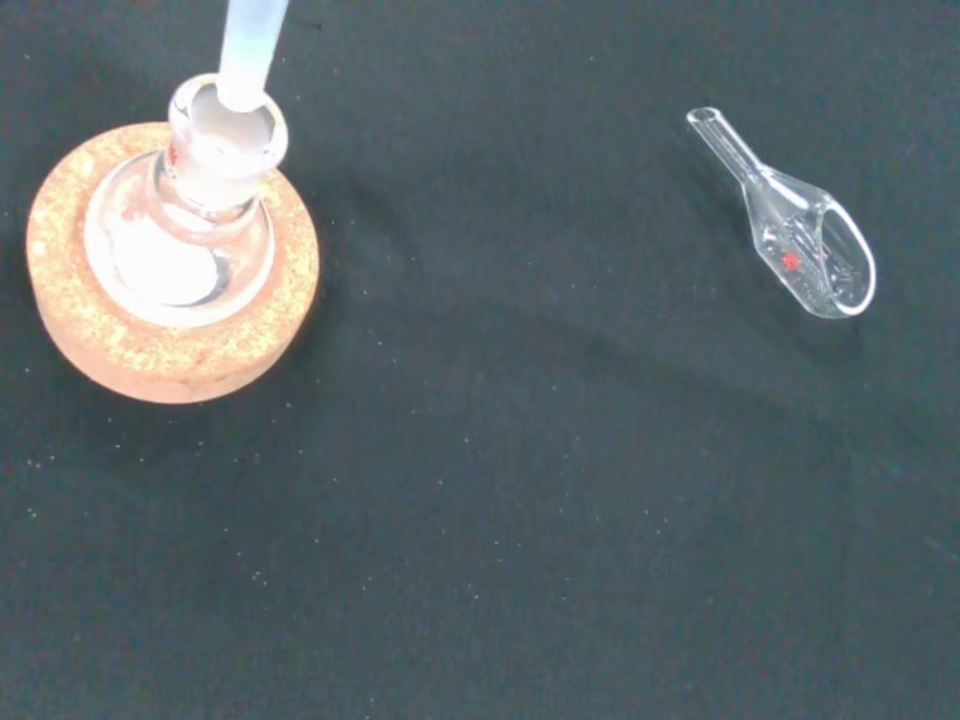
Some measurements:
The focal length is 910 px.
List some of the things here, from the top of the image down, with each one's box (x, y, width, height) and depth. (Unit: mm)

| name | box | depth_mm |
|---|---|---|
| round-bottom glass flask | [84, 74, 204, 253] | 253 |
| clear glass funnel | [687, 108, 189, 212] | 375 |

